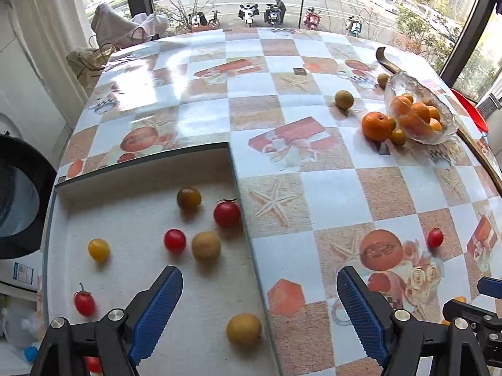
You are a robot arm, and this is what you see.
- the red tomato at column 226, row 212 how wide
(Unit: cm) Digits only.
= 2.3
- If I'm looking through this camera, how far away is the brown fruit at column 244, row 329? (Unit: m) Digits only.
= 0.145
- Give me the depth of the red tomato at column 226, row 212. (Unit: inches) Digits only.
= 7.3
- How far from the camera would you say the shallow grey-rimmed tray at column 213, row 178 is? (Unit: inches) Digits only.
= 8.7
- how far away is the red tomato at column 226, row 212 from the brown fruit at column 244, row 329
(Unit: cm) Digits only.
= 9.4
